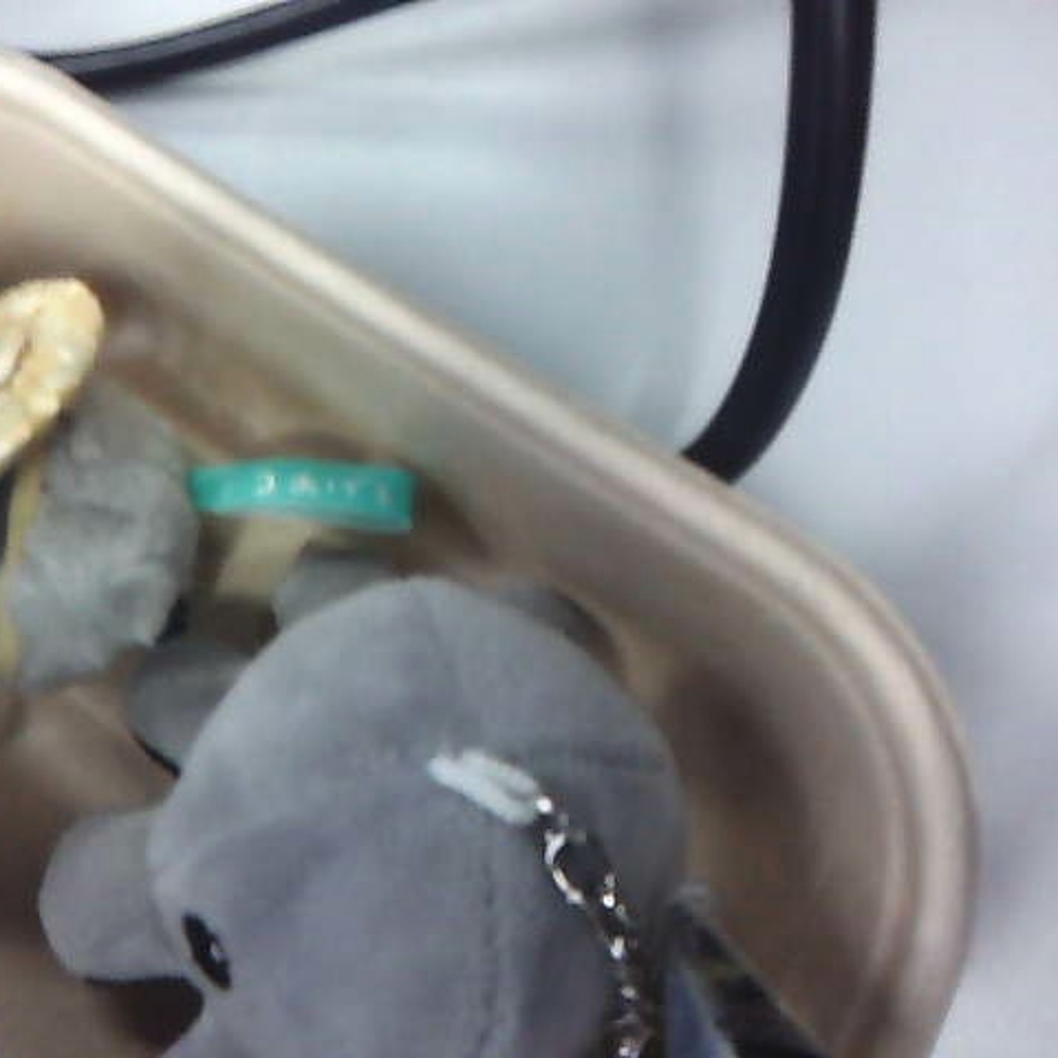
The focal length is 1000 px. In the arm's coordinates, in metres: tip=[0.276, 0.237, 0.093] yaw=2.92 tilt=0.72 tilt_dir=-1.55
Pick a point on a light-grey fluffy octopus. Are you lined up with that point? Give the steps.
Light-grey fluffy octopus: at (393, 838)
Spot straight below the gripper: (311, 916)
Offset right in the picture: about 0.009 m
Offset up in the picture: about 0.007 m
Picture right, in the arm's axes = (cos(yaw), sin(yaw)) = (cos(2.92), sin(2.92)) = (-0.976, 0.220)
Picture up, in the arm's axes = (-sin(yaw), cos(yaw)) = (-0.220, -0.976)
Move = offset right * picture right + offset up * picture up = 0.009 * (-0.976, 0.220) + 0.007 * (-0.220, -0.976) = (-0.010, -0.005) m
New position = tip + move = (0.276, 0.237) + (-0.010, -0.005) = (0.266, 0.232) m
Distance to move = sqrt((-0.010)^2 + (-0.005)^2) = 0.011 m
Lined up (within 0.02 m)? 0.011 < 0.02, so yes
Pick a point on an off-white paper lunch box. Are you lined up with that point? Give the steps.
Off-white paper lunch box: at (834, 664)
Spot straight below the gripper: (311, 916)
Offset right in the picture: about 0.051 m
Offset up in the picture: about 0.025 m
Picture right, in the arm's axes = (cos(yaw), sin(yaw)) = (cos(2.92), sin(2.92)) = (-0.976, 0.220)
Picture up, in the arm's axes = (-sin(yaw), cos(yaw)) = (-0.220, -0.976)
Move = offset right * picture right + offset up * picture up = 0.051 * (-0.976, 0.220) + 0.025 * (-0.220, -0.976) = (-0.055, -0.013) m
New position = tip + move = (0.276, 0.237) + (-0.055, -0.013) = (0.221, 0.224) m
Distance to move = sqrt((-0.055)^2 + (-0.013)^2) = 0.057 m
Lined up (within 0.02 m)? 0.057 >= 0.02, so no
